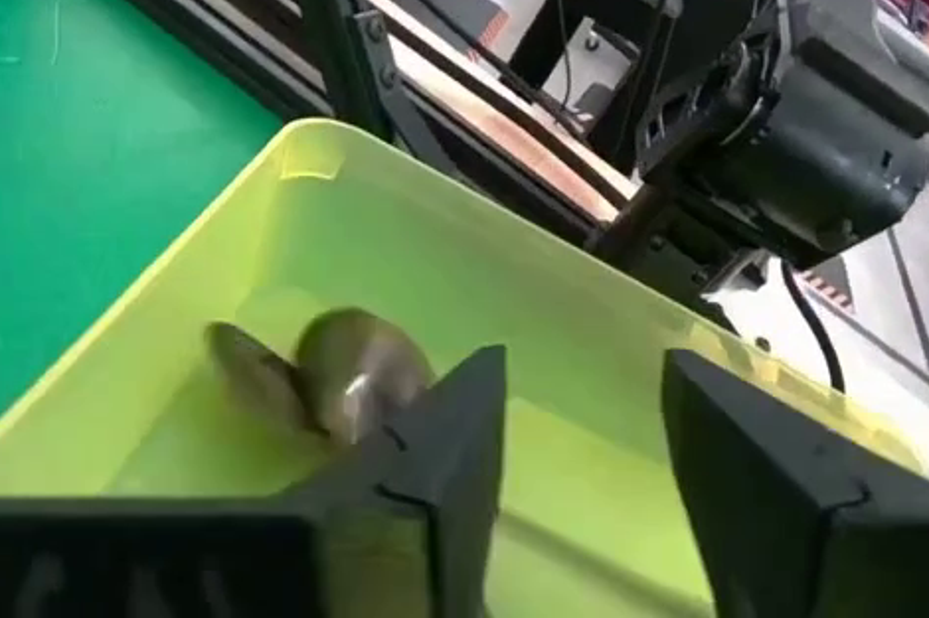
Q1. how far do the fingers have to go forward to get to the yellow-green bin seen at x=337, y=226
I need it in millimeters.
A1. 113 mm.

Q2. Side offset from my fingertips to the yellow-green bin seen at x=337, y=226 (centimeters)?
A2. Left 8 cm.

